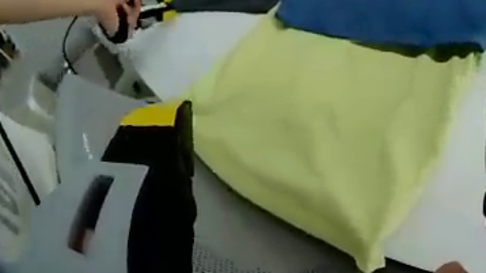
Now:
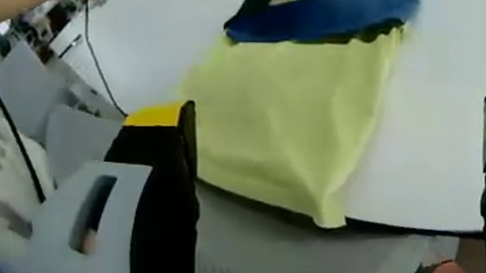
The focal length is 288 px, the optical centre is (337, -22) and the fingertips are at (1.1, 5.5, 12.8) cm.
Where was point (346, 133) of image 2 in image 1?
[405, 170]
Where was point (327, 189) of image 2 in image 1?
[378, 234]
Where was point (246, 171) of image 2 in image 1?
[283, 191]
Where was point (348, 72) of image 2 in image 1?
[413, 94]
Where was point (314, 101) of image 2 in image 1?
[370, 121]
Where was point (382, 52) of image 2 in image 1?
[454, 79]
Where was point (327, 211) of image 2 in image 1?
[373, 258]
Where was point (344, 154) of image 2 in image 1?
[400, 193]
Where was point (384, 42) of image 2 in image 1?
[458, 67]
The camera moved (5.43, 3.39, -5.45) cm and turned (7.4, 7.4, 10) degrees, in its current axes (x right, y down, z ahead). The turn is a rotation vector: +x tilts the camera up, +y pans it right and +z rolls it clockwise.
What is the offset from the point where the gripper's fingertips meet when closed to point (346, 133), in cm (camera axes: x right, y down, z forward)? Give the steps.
Same point in image 1: (405, 170)
Lens distortion: too large to triangulate
Depth by eye ≈ 24.1 cm
Right of the camera ≈ 0.9 cm
Down from the camera ≈ 14.5 cm
From the fingertips = (right, down, depth) - fingertips = (0.9, 14.5, 24.1) - (1.1, 5.5, 12.8) = (-0.2, 9.0, 11.3) cm
Between the fingers? no
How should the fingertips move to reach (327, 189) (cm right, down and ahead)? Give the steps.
Same point in image 1: (378, 234)
Lens distortion: too large to triangulate
Depth by eye ≈ 18.6 cm
Right of the camera ≈ -0.8 cm
Down from the camera ≈ 17.0 cm
From the fingertips = (right, down, depth) - fingertips = (-0.8, 17.0, 18.6) - (1.1, 5.5, 12.8) = (-1.9, 11.5, 5.8) cm
Between the fingers? no
